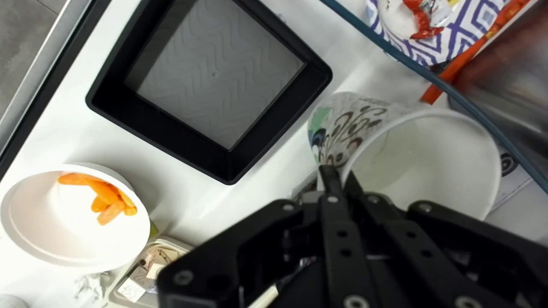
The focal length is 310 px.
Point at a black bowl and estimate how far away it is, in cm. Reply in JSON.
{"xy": [171, 128], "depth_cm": 34.2}
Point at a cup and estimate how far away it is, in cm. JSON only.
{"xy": [349, 124], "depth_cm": 18.2}
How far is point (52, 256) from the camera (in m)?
0.376
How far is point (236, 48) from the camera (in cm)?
32.4
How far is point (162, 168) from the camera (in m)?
0.390
